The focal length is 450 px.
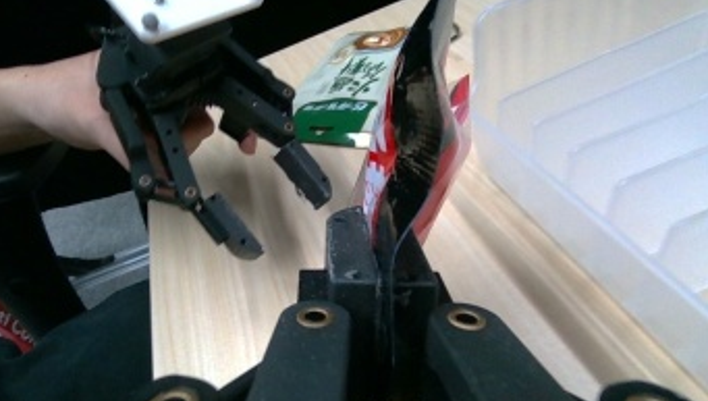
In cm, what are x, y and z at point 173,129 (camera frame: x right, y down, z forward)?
(-9.2, -3.6, 22.4)

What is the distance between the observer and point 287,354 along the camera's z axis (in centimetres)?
6.1

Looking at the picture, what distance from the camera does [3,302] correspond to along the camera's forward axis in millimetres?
417

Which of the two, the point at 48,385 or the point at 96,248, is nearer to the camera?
the point at 48,385

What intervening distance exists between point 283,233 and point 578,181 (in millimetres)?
172

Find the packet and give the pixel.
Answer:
[414,131]

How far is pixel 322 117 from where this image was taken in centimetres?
36.8

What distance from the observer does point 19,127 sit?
300 mm

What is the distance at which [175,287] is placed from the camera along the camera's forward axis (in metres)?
0.280

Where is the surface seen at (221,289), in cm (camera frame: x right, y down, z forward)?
(-8.2, 5.5, 27.2)

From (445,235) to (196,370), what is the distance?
157mm

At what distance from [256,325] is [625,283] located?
17.8cm

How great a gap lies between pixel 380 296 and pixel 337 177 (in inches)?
9.82

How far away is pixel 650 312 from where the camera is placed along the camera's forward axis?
0.185m

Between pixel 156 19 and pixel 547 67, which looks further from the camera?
pixel 547 67

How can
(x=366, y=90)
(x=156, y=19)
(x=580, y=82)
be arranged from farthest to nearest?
1. (x=366, y=90)
2. (x=580, y=82)
3. (x=156, y=19)

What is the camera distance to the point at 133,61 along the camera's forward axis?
0.219 m

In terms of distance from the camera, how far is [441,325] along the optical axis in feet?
0.225
